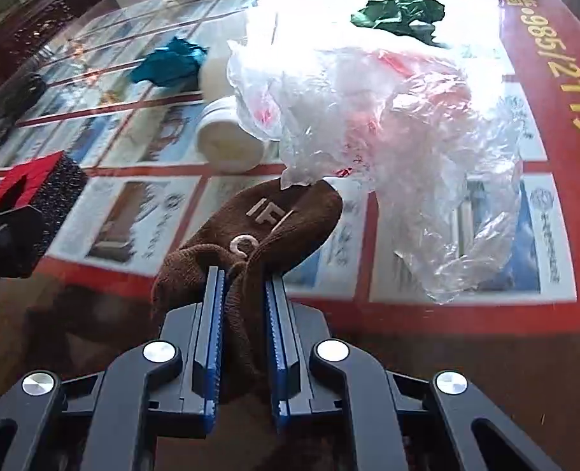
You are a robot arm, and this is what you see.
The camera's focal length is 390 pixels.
[INFO] camera range to the surface at (96,55): 443mm
[INFO] depth of the surface at (363,195): 203mm
[INFO] the surface at (96,55) ↔ the surface at (261,401) distance: 493mm
[INFO] the surface at (291,86)/the surface at (111,98) closer to camera: the surface at (291,86)
[INFO] the surface at (453,344) ↔ the surface at (511,350) distance: 26mm
[INFO] estimated depth of the surface at (261,401): 152mm
[INFO] measured depth of the surface at (511,350): 138mm
[INFO] depth at the surface at (453,344): 147mm
